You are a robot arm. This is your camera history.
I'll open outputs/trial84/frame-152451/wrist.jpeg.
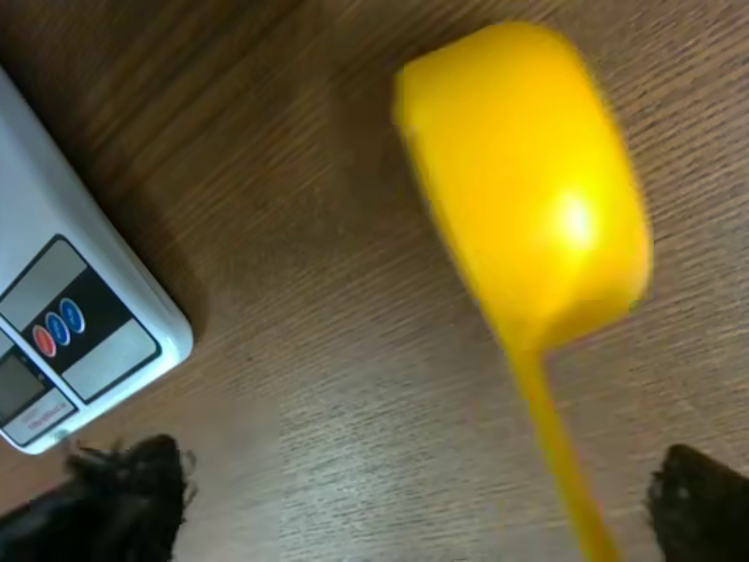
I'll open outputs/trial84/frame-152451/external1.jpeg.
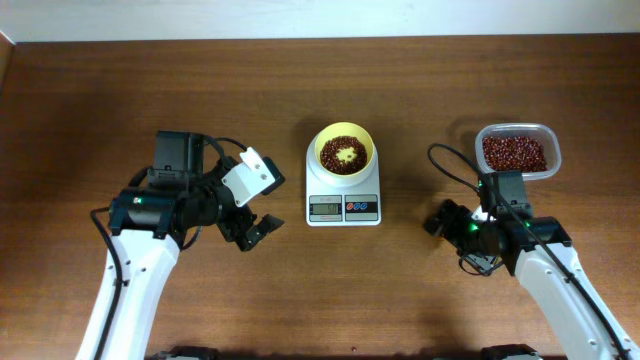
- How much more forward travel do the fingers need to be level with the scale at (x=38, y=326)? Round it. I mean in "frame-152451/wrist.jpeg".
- 11 cm.
